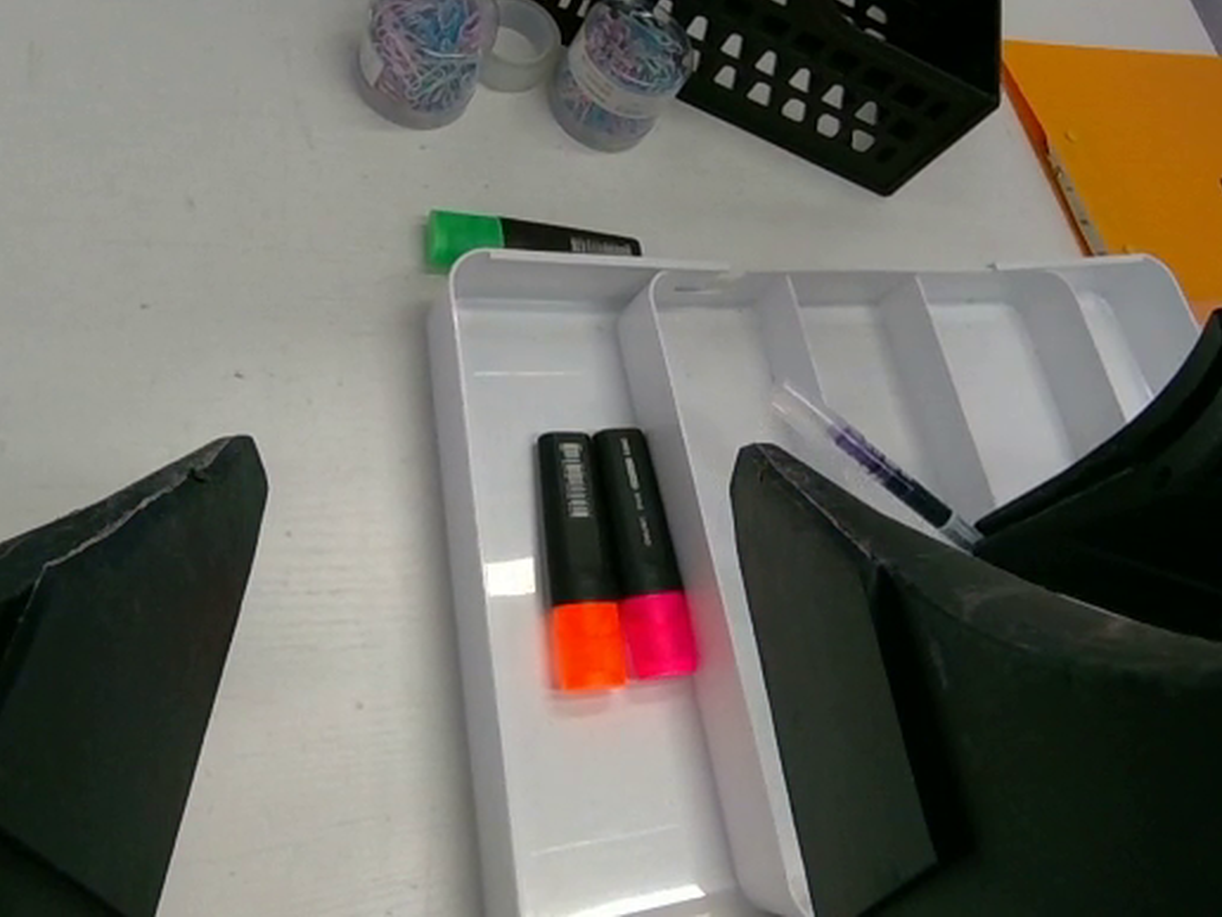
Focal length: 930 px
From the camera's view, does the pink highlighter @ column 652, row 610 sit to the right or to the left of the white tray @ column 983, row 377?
Left
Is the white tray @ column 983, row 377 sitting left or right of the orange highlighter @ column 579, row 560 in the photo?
Right
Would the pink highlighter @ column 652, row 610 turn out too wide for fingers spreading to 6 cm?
Nope
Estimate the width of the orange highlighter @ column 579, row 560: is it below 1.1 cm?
Nope
